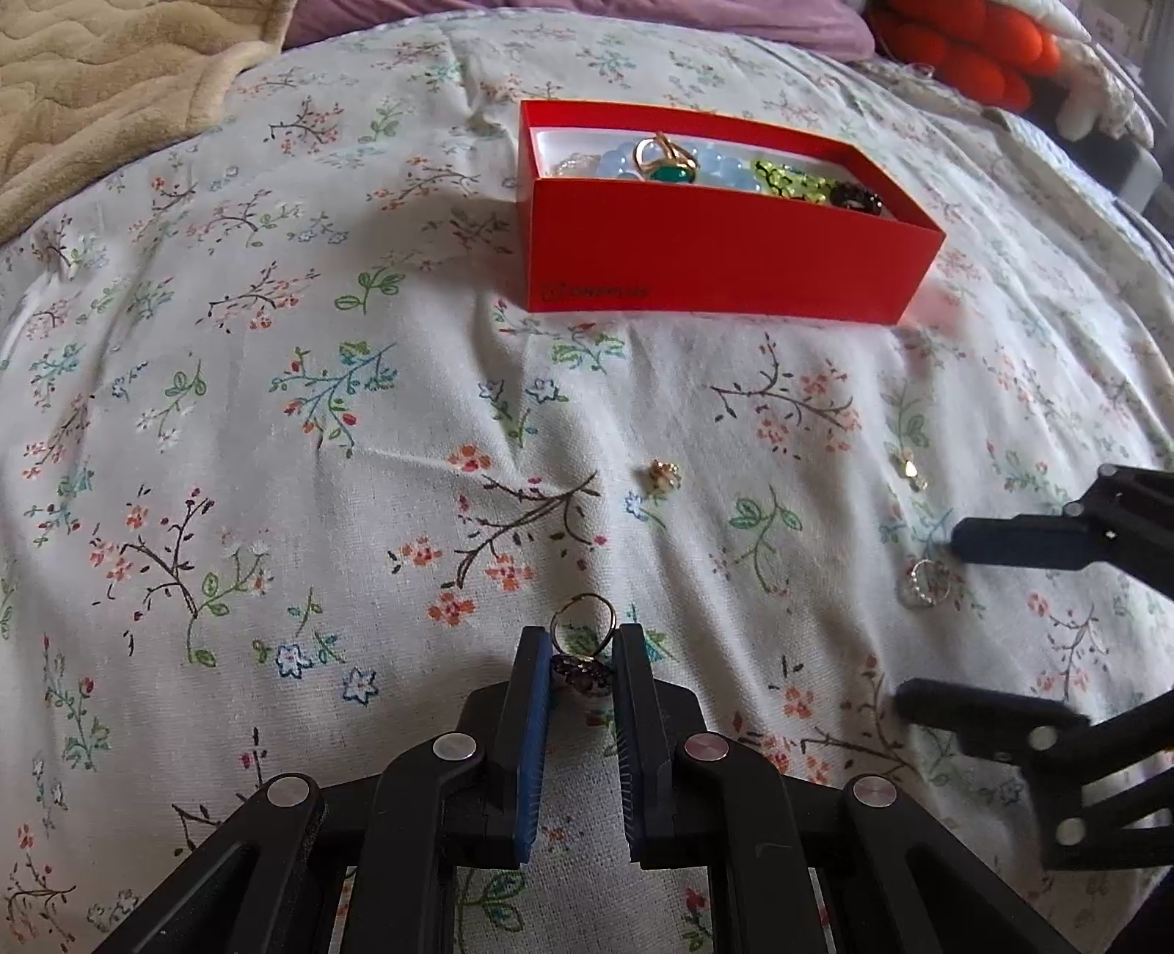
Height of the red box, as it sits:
5 centimeters
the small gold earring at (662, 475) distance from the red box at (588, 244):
9 centimeters
